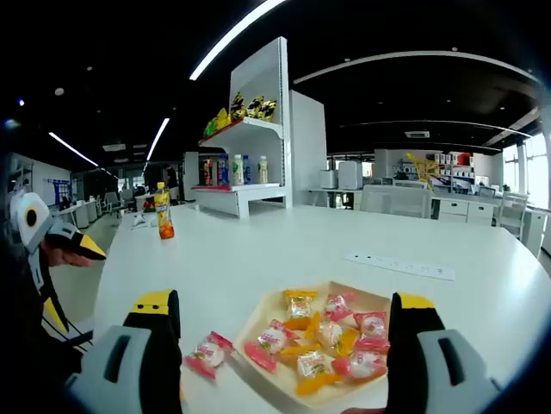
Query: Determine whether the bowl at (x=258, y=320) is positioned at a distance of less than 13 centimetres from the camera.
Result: No
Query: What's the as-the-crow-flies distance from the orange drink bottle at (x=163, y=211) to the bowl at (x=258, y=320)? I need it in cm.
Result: It's about 58.0 centimetres.
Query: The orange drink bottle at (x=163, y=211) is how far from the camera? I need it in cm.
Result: It's 58.0 centimetres away.
